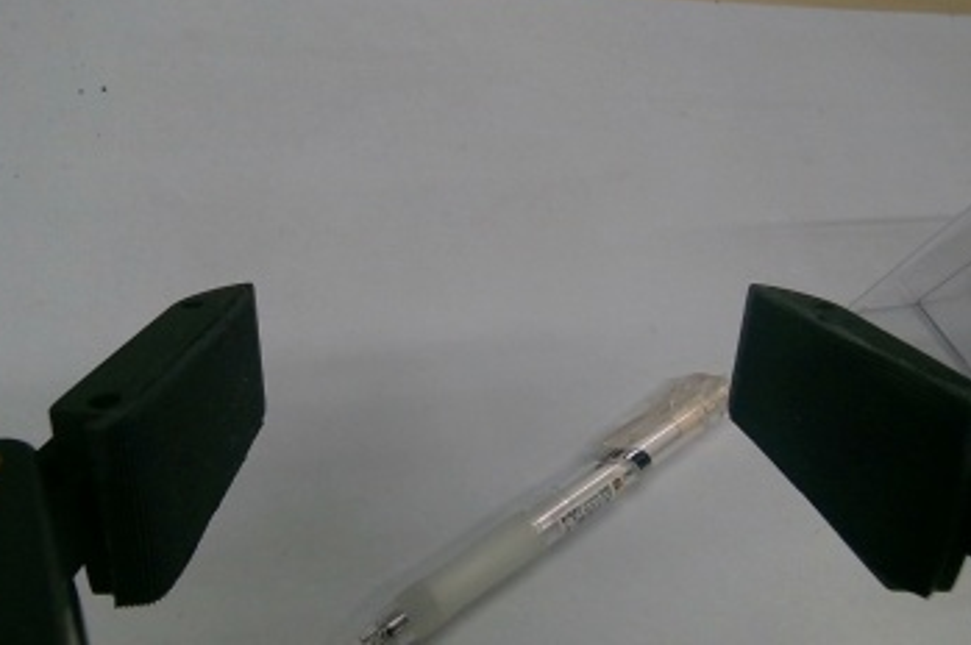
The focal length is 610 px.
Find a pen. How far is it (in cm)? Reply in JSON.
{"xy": [674, 415], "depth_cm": 19.0}
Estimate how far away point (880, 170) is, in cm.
30.5
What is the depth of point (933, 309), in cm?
25.1
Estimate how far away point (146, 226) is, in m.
0.20
